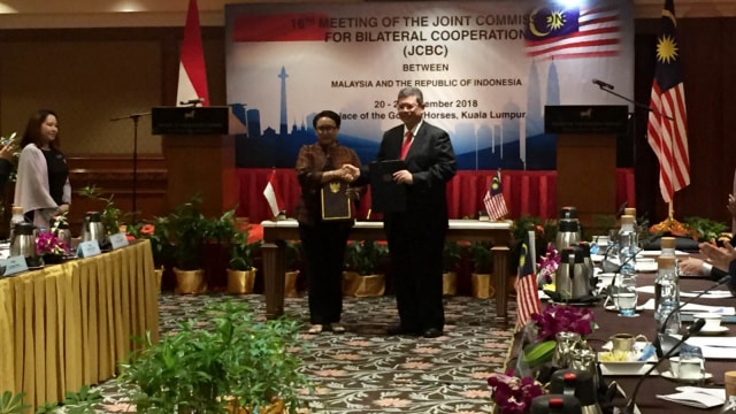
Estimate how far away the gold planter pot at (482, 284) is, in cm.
831.2
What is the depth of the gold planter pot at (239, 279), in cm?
843.8
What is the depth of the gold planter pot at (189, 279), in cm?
847.7
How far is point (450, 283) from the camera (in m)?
8.44
